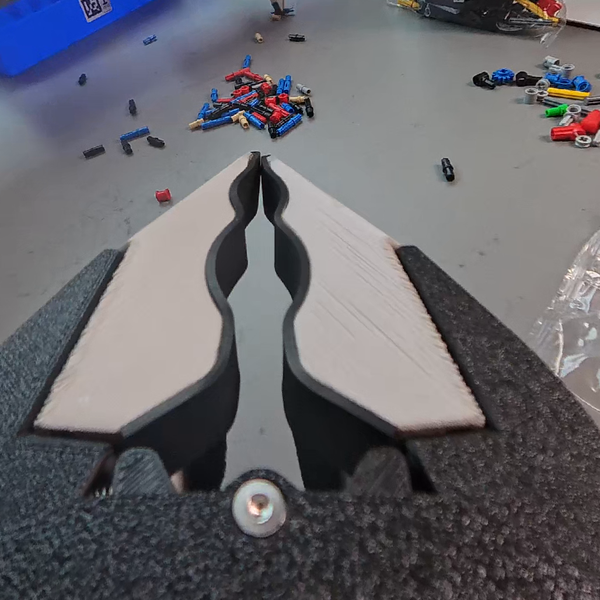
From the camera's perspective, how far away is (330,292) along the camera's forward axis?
0.088m

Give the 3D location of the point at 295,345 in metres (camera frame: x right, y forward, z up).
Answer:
(-0.001, 0.079, -0.006)

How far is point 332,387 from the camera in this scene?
0.241ft

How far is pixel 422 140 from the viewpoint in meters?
0.293

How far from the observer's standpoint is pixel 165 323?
0.080 metres

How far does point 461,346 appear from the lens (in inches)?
3.17

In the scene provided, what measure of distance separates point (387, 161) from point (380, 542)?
259 mm

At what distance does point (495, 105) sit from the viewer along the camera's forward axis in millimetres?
302

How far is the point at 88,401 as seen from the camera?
0.227 ft

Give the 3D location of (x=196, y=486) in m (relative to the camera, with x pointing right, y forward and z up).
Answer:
(-0.039, 0.190, -0.066)

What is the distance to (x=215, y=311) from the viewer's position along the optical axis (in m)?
0.082

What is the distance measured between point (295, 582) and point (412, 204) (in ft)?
0.762

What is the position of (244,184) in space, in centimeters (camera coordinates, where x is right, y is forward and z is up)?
(-1.4, 11.5, 3.0)

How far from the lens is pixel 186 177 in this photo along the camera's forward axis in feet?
1.005
